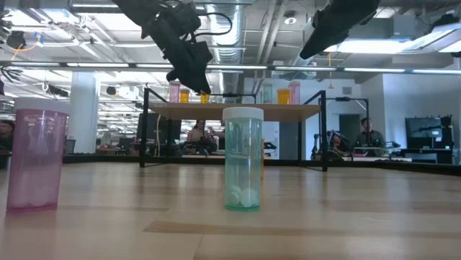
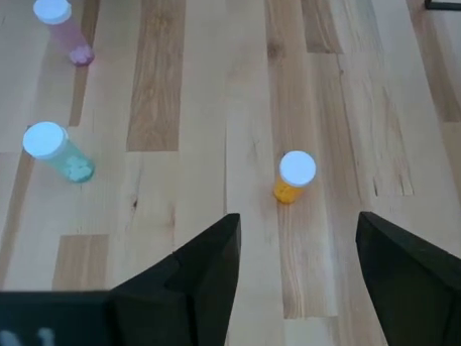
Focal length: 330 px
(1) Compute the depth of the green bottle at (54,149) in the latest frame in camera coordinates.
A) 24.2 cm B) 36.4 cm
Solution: A)
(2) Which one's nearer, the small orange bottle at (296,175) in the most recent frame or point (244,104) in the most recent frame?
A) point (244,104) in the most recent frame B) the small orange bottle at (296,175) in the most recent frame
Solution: B)
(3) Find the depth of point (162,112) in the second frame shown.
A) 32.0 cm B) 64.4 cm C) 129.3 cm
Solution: A)
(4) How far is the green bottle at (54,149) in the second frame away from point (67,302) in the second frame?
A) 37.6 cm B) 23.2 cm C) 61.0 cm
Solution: B)
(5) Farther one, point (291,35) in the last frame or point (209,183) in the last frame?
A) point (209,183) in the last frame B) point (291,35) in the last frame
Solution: B)
